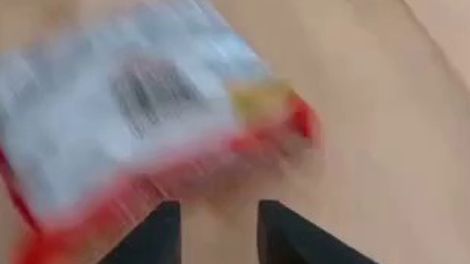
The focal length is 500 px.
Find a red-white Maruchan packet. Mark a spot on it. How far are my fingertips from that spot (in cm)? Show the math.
Where the fingertips would meet: pixel (224, 217), depth ≈ 10.9 cm
Red-white Maruchan packet: pixel (139, 108), depth ≈ 18.7 cm
Ahead = object depth - fingertip depth = 18.7 - 10.9 = 7.8 cm
Right of the fingertips ≈ -2.5 cm
Down from the fingertips ≈ -2.8 cm
Total distance = √(ahead² + right² + down²) = √(7.8² + (-2.5)² + (-2.8)²) = 8.7 cm
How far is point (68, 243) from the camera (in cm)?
19.4
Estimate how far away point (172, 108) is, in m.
0.186
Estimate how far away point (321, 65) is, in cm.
25.7
